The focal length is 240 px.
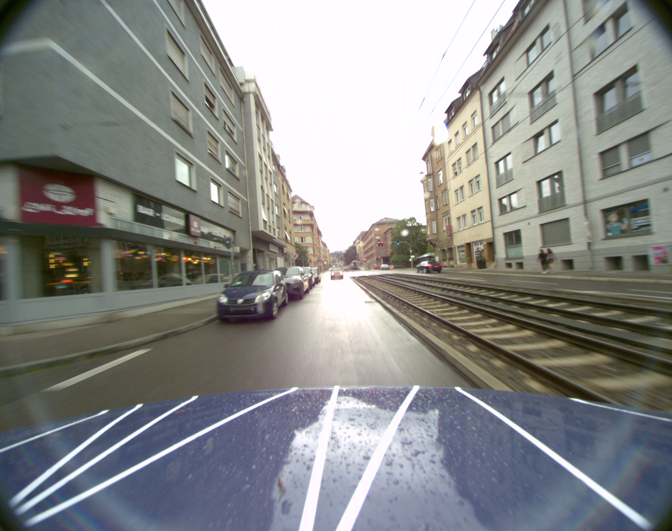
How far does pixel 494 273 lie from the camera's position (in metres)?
20.5

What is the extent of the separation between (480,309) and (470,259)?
24835 millimetres

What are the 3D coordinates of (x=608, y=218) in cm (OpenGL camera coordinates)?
(1611, 293, -1403)

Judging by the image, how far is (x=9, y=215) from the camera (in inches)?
232

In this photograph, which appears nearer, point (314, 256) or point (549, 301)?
point (549, 301)

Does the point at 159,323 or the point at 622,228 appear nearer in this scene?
the point at 159,323

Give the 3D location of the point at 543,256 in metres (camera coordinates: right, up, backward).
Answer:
(14.44, 0.85, -16.53)

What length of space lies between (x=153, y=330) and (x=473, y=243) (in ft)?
100.0

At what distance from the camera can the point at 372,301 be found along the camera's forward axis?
10.8 meters

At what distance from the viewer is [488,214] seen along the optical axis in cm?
2479

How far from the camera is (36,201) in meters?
6.17

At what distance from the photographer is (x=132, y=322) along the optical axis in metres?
7.36

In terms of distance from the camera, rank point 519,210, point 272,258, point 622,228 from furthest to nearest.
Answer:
1. point 272,258
2. point 519,210
3. point 622,228

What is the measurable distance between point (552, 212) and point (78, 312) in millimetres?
25787

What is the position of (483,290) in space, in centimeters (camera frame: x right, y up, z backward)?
(702, -105, -1130)

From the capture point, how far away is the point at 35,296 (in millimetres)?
6031

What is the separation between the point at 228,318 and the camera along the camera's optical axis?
6.54 meters

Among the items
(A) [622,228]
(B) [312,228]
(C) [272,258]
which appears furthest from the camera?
(B) [312,228]

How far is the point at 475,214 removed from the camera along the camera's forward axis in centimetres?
2727

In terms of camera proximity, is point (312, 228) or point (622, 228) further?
point (312, 228)

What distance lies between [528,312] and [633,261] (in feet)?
40.6

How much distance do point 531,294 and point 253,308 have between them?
10.4 metres

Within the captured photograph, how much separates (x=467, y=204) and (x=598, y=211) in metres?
14.8
